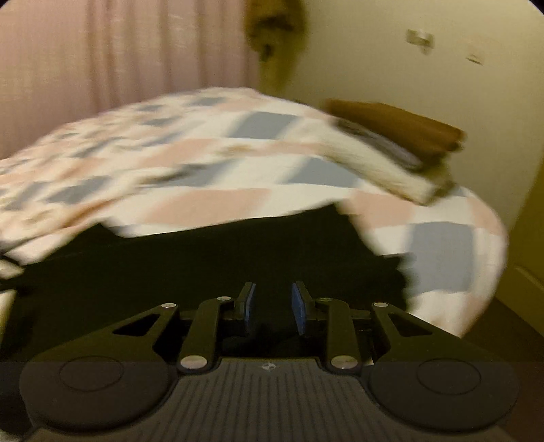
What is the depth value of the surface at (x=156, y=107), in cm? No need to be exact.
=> About 96 centimeters.
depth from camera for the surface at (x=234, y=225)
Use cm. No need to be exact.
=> Around 27 centimeters.
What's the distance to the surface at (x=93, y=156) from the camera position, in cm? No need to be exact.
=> Close to 57 centimeters.
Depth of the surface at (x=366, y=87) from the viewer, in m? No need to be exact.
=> Depth: 1.40 meters.
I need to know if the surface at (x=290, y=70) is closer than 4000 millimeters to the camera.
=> yes
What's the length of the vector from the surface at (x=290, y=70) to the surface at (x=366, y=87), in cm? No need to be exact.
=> Roughly 80 centimeters in a straight line.
